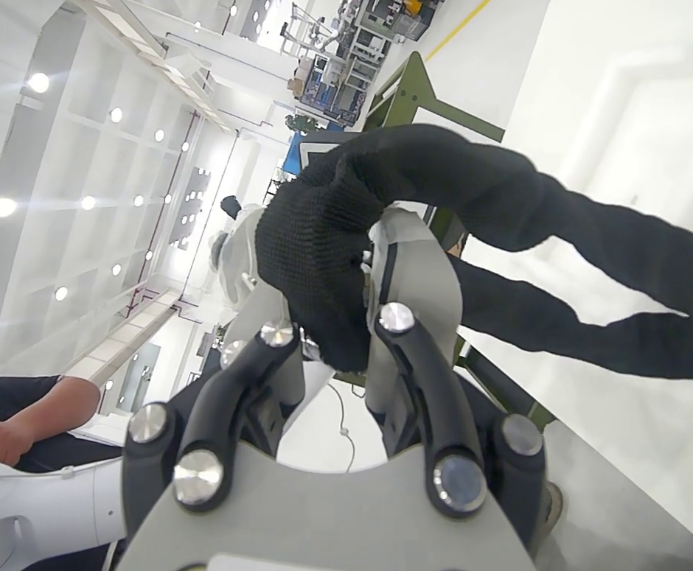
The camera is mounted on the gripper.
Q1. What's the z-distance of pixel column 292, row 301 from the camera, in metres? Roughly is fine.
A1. 0.10m

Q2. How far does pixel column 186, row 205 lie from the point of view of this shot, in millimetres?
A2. 6390mm

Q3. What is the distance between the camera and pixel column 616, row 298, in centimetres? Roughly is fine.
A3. 33cm

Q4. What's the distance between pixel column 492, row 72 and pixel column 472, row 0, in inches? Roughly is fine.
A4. 53in

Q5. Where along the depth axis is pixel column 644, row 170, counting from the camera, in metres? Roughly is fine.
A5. 0.33m

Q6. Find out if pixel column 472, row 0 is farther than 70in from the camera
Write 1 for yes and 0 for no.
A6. 1

